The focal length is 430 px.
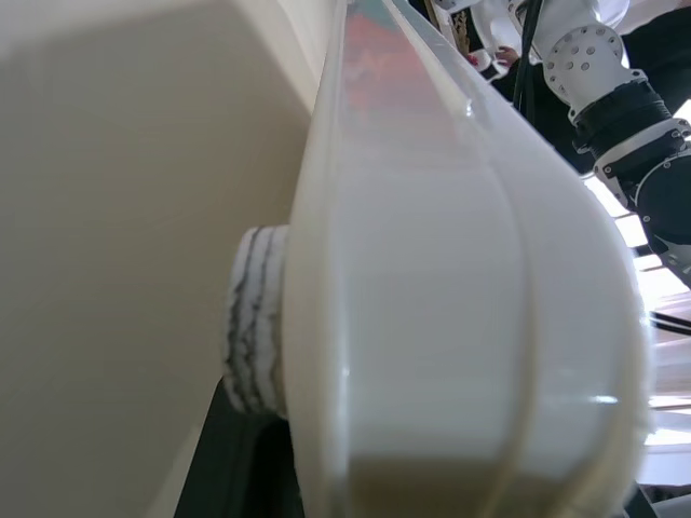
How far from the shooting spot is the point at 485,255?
0.07m

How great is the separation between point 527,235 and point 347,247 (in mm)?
28

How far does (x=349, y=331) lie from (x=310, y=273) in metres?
0.01

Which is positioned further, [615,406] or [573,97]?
[573,97]

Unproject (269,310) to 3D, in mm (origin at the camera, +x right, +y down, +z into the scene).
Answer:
(-12, 8, 66)

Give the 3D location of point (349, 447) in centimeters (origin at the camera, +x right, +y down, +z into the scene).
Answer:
(0.1, 2.7, 6.2)

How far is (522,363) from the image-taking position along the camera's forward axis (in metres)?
0.06

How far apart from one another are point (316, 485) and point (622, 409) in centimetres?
4.6

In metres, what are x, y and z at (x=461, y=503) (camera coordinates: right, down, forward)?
(0.018, 0.038, 0.066)

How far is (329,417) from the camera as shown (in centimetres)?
6.1

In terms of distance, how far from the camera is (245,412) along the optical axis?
72mm

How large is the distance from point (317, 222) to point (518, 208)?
0.03m

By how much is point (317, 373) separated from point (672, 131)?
345 millimetres

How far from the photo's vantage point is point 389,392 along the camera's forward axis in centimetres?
6.0

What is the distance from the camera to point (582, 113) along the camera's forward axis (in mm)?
311

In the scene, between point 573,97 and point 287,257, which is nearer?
point 287,257

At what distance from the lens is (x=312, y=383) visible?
2.44 inches

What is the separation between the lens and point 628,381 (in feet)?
0.20

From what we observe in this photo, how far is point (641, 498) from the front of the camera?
63mm

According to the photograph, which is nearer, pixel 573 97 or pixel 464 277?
pixel 464 277
